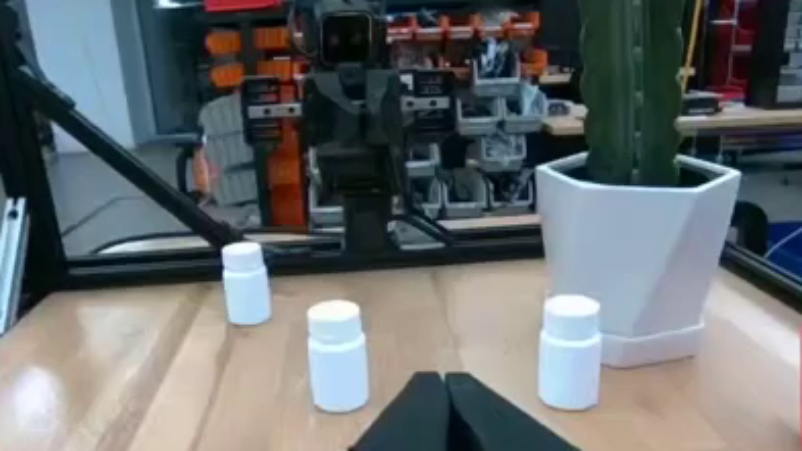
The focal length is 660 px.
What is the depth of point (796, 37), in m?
2.258
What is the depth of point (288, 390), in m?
0.487
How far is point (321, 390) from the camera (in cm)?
45.4
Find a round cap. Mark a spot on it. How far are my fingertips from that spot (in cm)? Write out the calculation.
Where the fingertips would meet: at (439, 398), depth ~ 10.9 cm
Round cap: at (333, 315), depth ~ 44.4 cm
Ahead = object depth - fingertip depth = 44.4 - 10.9 = 33.5 cm
Right of the fingertips ~ -3.8 cm
Down from the fingertips ~ 0.1 cm
Distance = sqrt(ahead**2 + right**2 + down**2) = sqrt(33.5**2 + (-3.8)**2 + 0.1**2) = 33.7 cm
